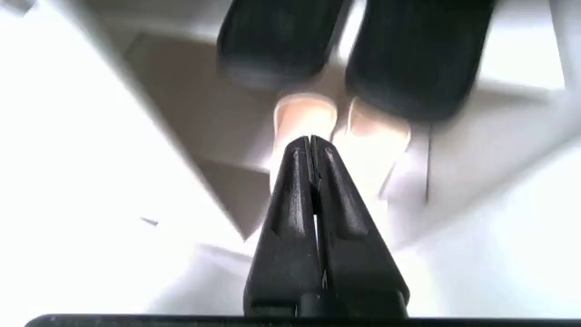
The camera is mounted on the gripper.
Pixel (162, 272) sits seventy-one centimetres from the camera.
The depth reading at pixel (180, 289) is sixty-nine centimetres.
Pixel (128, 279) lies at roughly seventy centimetres from the camera.
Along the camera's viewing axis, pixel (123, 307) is sixty-eight centimetres out.
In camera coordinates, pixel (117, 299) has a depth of sixty-nine centimetres.
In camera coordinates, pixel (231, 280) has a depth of sixty-nine centimetres.
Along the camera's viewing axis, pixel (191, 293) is sixty-nine centimetres out.
